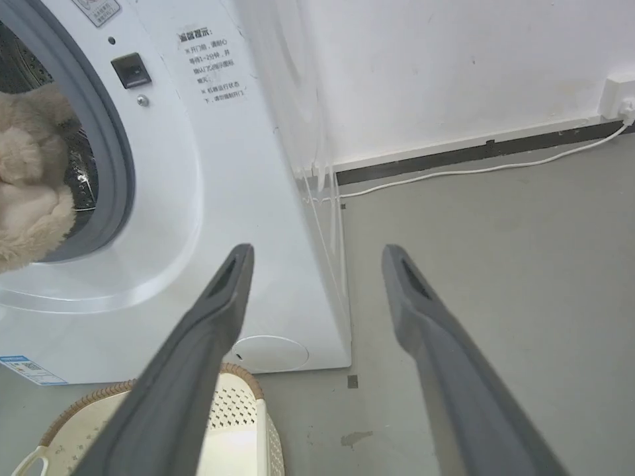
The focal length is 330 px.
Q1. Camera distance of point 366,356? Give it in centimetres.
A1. 54.1cm

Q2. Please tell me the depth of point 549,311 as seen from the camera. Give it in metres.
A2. 0.527m

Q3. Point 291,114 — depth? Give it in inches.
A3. 12.1in

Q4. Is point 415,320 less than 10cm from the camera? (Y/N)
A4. Y

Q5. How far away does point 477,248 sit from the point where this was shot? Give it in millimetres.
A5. 651mm

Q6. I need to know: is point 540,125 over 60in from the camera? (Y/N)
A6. N

